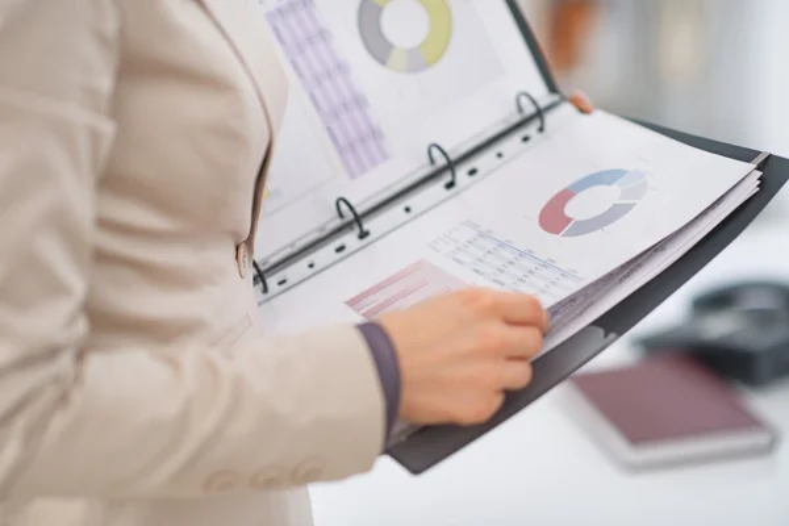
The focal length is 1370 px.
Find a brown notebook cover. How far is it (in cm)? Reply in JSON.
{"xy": [667, 413], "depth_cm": 143.3}
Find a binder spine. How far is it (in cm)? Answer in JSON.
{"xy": [404, 201], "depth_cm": 97.8}
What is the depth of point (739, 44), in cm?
177.6
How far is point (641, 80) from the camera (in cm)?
181.8
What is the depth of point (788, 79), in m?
1.795
